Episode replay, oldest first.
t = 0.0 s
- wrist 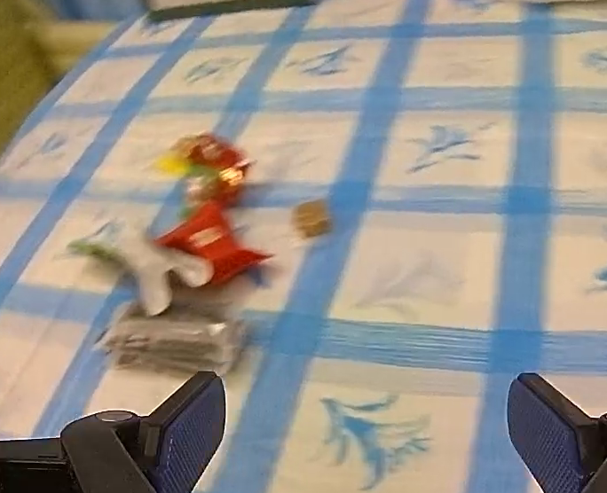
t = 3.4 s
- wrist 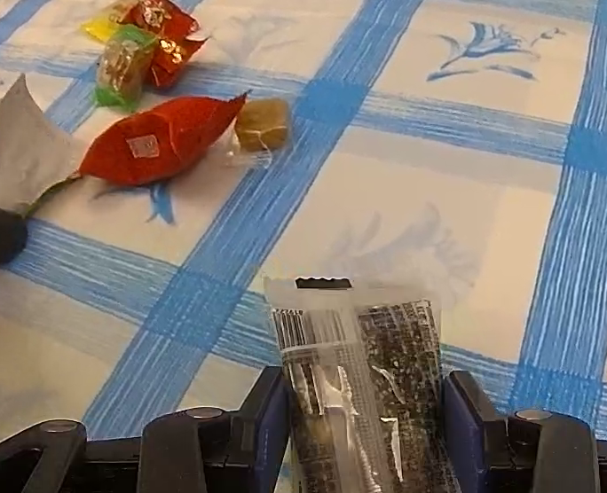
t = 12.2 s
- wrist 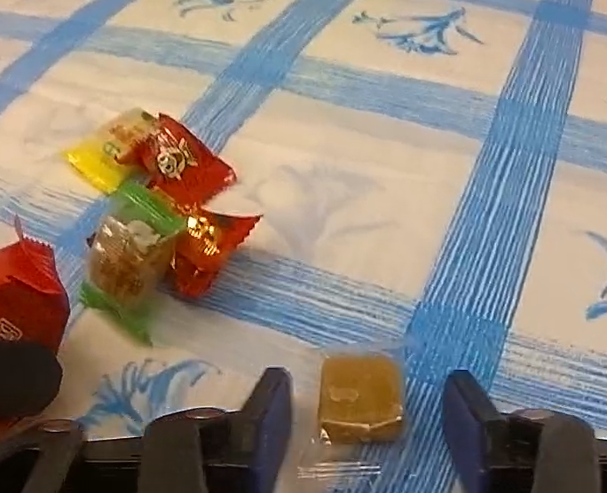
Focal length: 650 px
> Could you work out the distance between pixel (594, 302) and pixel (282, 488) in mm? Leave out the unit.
107
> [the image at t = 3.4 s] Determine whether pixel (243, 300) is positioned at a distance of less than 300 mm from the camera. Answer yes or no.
yes
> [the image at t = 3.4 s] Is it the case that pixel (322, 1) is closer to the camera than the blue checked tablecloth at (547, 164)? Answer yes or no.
no
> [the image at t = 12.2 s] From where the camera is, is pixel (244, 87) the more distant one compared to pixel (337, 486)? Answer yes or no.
yes
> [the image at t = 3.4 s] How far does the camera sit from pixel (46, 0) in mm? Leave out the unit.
390
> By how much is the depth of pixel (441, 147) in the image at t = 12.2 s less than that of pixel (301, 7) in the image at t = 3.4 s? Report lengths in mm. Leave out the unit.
88
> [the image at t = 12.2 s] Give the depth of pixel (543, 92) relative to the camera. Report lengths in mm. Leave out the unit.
263
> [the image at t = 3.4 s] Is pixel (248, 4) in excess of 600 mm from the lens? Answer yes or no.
no
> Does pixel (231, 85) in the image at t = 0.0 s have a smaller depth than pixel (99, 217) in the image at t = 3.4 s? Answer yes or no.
no
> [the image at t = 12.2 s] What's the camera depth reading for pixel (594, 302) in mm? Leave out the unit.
187
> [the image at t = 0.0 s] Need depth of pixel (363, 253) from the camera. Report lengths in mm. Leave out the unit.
390
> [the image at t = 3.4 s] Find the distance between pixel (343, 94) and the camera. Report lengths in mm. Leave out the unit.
278
